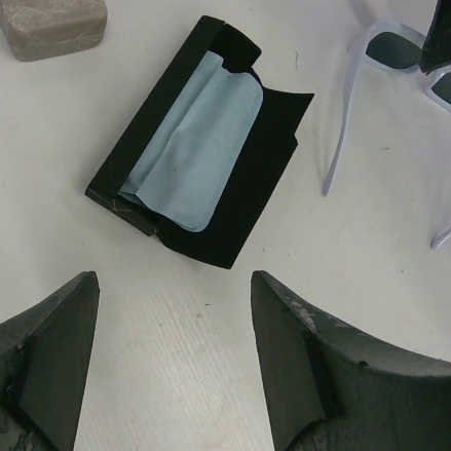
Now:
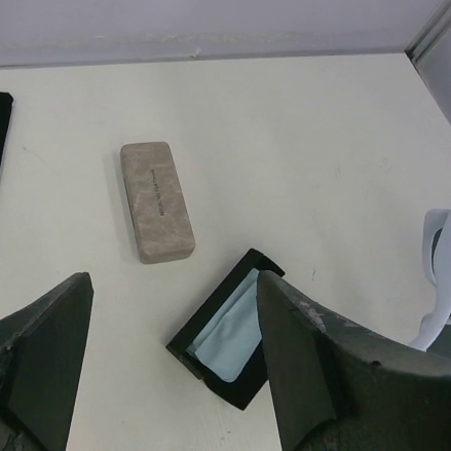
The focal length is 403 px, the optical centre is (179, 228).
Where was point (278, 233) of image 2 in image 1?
[239, 0]
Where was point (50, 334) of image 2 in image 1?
on the gripper
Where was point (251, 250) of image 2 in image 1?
[203, 18]
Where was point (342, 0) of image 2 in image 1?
out of view
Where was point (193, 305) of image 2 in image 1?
[121, 122]
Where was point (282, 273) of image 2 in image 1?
[257, 55]
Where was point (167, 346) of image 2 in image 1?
[88, 190]
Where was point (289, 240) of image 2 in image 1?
[255, 11]
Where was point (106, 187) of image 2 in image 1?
out of view
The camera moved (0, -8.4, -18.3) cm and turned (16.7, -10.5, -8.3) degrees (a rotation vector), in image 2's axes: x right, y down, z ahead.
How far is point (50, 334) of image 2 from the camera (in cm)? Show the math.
Same point in image 1: it moves with the camera, so can't triangulate
Depth by eye ≈ 9.9 cm
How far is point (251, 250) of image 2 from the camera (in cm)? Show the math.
Same point in image 1: (203, 18)
Lens distortion: small
Without the rotation = (203, 18) rotated by (-16.7, 10.5, 8.3) degrees = (293, 157)
Shift in y = 157 − 250 = -93 px
Pixels from centre = 157 − 228 = -71 px
Depth = (focal length × move down − pixels from centre × move ahead) / shift = (403 × (-8.4) − (-71) × (-18.3)) / (-93) = (-3385.2 − 1299.3) / (-93) = -4684.5 / (-93) = 50.4 cm
